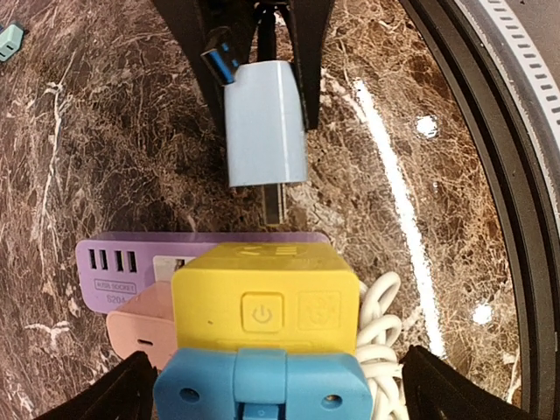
Query: A hand sweeping in sideways from the right side of the frame would come level with which one first, the darker blue plug at pixel (261, 385) or the black table rail at pixel (490, 175)?
Result: The black table rail.
Query: Judging sizes from this photo as if everything were the same distance away, would you underestimate or overestimate the size of the black table rail at pixel (490, 175) relative to the darker blue plug at pixel (261, 385)?
Result: Underestimate.
Query: Suppose the darker blue plug at pixel (261, 385) is pushed on its left side, camera view. Does it slide toward the black table rail at pixel (490, 175)?
Result: Yes.
Query: For which would a laser rangefinder at the camera measure a shorter light flight time: the black table rail at pixel (490, 175) or the darker blue plug at pixel (261, 385)?
Result: The darker blue plug.
